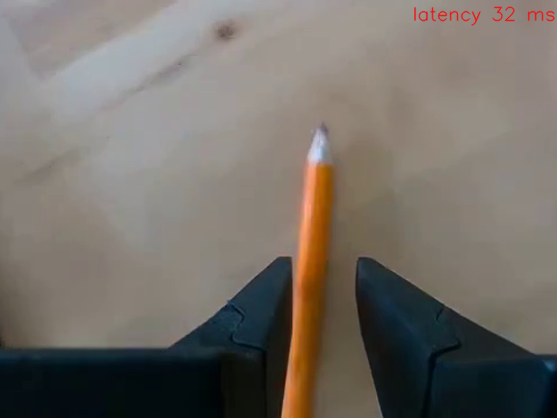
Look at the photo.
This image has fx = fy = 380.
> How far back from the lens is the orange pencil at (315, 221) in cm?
11.2
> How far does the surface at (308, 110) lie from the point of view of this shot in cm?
11.9
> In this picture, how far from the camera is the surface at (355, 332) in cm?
11.4
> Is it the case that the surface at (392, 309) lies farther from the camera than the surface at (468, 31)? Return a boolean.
False
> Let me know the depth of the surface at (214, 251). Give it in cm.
12.1
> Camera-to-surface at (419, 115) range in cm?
11.5
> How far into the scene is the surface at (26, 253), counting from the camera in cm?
13.0
